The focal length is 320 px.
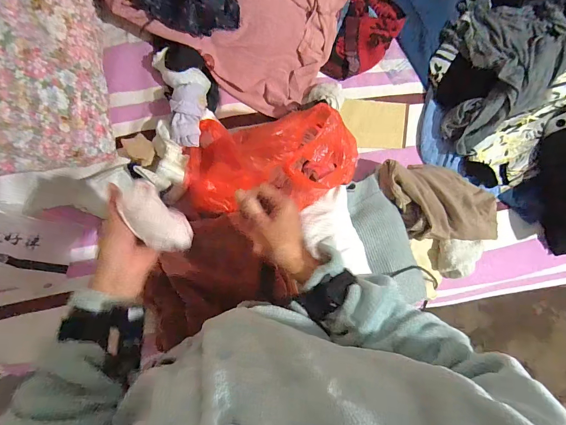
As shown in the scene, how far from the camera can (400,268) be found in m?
0.61

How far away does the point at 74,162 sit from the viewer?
19.54 inches

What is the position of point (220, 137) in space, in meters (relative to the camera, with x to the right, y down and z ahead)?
(-0.113, -0.137, 0.585)

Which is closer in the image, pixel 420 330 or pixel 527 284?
pixel 420 330

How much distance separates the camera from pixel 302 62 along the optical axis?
25.17 inches

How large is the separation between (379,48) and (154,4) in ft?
1.45

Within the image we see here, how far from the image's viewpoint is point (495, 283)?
78.3 cm

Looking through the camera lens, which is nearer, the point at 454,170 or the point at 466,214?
the point at 466,214

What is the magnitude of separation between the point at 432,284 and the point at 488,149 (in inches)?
12.38

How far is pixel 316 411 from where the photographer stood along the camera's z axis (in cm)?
19.3

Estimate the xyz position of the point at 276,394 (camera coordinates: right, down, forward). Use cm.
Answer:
(-0.4, 12.2, 21.2)

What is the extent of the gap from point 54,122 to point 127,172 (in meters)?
0.14

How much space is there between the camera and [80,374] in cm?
31.6

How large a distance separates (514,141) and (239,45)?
1.977 ft

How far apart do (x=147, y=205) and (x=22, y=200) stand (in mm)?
393

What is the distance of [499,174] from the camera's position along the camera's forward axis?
707 mm

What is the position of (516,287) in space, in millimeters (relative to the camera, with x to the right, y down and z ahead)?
(581, 188, 793)

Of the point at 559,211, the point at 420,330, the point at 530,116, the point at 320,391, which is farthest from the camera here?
the point at 559,211

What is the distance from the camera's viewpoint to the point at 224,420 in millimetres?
191

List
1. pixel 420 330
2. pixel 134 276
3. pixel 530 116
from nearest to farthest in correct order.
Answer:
pixel 420 330
pixel 134 276
pixel 530 116

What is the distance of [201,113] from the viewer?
58.1cm

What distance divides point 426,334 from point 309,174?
1.167 feet

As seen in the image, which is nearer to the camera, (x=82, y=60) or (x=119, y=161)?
(x=82, y=60)
